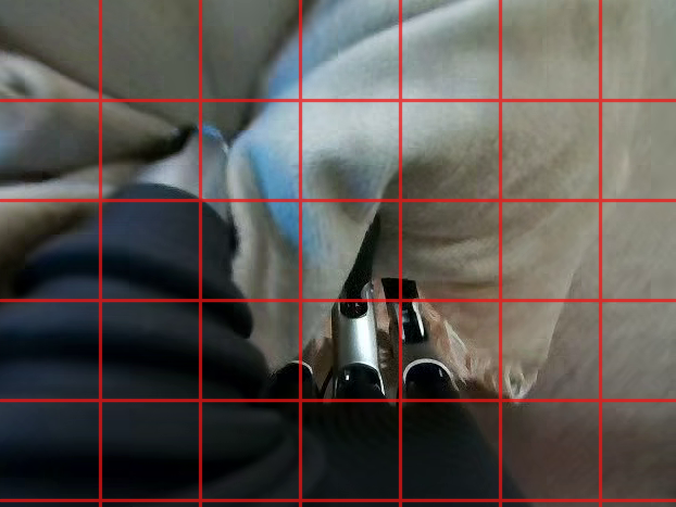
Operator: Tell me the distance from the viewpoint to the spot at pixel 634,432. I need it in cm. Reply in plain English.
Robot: About 26.1 centimetres.
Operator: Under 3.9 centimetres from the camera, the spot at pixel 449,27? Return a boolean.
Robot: False
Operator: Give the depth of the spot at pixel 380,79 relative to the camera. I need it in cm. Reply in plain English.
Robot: The spot at pixel 380,79 sits about 7.6 centimetres away.
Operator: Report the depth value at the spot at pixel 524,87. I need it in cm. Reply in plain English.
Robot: Roughly 8.6 centimetres from the viewpoint.
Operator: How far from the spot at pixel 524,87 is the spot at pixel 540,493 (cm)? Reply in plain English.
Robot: Approximately 29.9 centimetres.
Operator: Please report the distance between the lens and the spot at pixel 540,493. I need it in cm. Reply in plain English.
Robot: That's 27.3 centimetres.
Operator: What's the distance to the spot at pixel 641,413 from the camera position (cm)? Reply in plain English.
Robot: Approximately 26.1 centimetres.
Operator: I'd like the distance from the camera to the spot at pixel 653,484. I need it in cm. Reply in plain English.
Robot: 25.4 centimetres.
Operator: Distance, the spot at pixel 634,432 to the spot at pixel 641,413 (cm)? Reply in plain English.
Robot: Around 1.4 centimetres, point to point.
